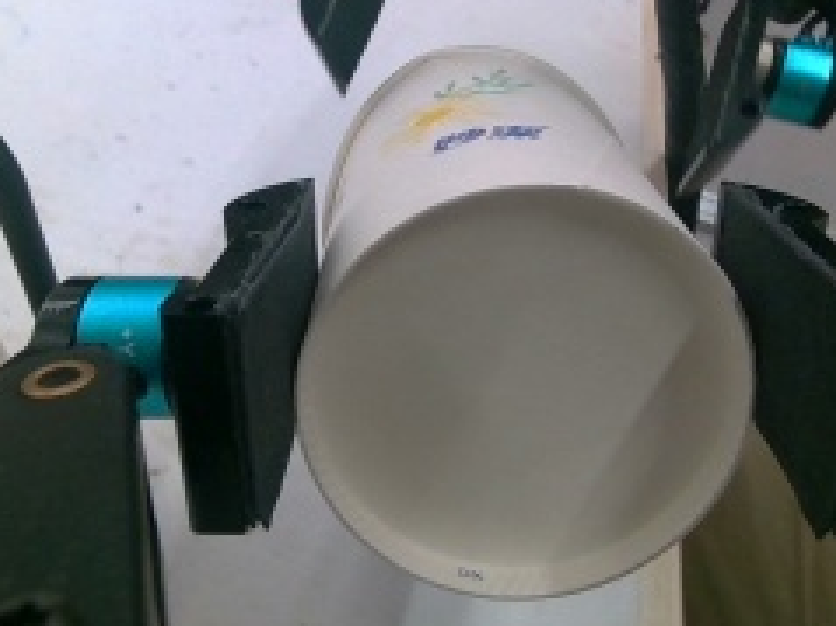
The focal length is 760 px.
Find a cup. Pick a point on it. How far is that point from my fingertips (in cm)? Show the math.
Where the fingertips would meet: at (512, 280), depth: about 11.4 cm
Cup: at (526, 358), depth: about 8.7 cm
Ahead = object depth - fingertip depth = 8.7 - 11.4 = -2.7 cm
Right of the fingertips: about -0.1 cm
Down from the fingertips: about 0.7 cm
Straight-line distance = sqrt(ahead^2 + right^2 + down^2) = sqrt((-2.7)^2 + (-0.1)^2 + 0.7^2) = 2.8 cm
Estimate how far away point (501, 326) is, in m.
0.09
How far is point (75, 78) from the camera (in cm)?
34.7
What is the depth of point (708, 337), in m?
0.09
